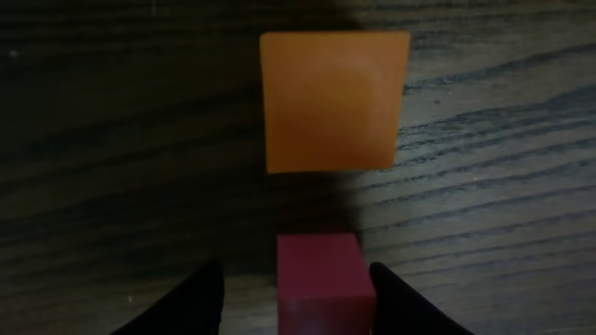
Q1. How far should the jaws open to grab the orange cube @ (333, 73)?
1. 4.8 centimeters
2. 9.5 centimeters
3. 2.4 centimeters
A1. 3.

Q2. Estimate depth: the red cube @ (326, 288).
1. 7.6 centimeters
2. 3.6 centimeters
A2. 1.

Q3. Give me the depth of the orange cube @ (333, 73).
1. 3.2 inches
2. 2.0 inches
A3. 2.

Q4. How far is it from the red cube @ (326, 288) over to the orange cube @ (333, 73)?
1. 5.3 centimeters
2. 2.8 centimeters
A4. 1.

